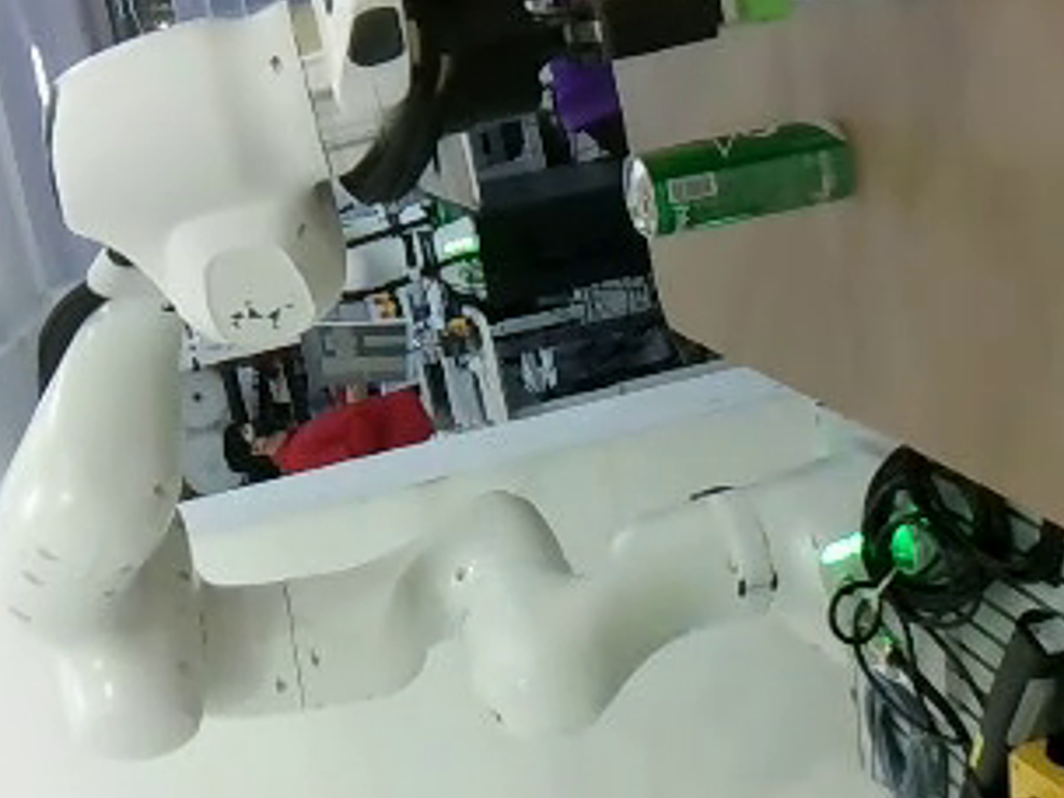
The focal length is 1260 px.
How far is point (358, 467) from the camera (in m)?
2.163
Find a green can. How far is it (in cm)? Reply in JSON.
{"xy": [796, 166], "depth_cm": 71.4}
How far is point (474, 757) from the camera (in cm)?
214.4
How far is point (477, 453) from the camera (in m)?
2.133
